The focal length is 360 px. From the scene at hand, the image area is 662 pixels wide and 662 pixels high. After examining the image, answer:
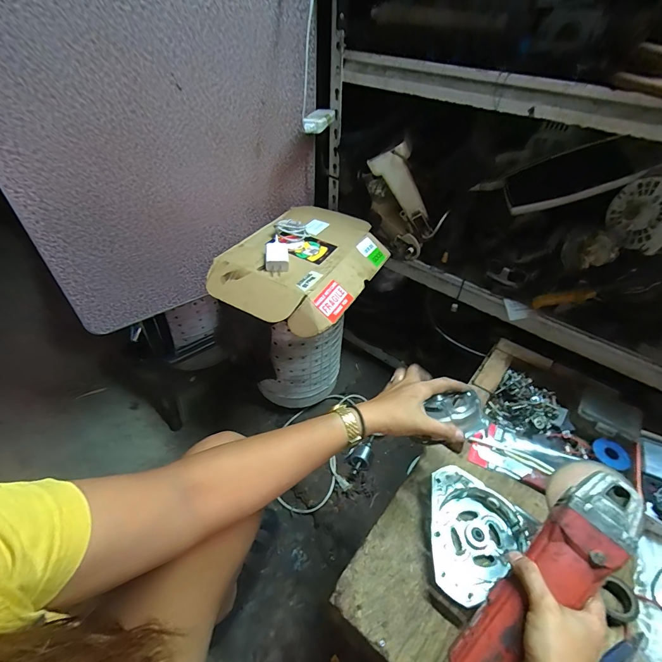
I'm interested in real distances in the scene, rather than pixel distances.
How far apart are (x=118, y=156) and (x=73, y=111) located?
81 millimetres

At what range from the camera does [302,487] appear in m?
0.882

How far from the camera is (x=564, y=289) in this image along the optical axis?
2.289ft

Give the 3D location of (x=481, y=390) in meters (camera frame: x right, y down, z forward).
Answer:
(0.281, 0.112, 0.666)

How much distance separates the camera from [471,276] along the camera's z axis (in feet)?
2.709

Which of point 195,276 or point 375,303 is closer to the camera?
point 195,276

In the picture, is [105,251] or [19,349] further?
[19,349]

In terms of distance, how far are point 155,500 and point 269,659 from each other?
1.872 ft

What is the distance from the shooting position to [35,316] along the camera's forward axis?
1.405 metres

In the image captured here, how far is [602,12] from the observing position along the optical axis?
22.88 inches

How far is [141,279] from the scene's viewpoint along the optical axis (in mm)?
743

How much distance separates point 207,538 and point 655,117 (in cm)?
78.1

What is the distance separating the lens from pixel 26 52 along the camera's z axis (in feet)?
1.457

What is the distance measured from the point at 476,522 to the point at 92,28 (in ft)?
2.815

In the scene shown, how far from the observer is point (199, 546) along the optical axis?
383 mm

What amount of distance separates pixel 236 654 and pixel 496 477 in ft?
1.882

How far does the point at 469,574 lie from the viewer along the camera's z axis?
19.01 inches

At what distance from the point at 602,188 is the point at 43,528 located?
2.950 ft

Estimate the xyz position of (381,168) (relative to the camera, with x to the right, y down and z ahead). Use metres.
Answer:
(0.127, -0.404, 0.886)

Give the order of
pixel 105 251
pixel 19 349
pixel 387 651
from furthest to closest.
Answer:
pixel 19 349 > pixel 105 251 > pixel 387 651

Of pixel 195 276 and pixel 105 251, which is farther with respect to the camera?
pixel 195 276

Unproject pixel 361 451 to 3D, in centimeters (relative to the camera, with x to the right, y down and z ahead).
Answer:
(7.8, 30.7, 90.8)

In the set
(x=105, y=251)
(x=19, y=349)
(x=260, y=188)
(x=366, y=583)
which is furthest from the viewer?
(x=19, y=349)
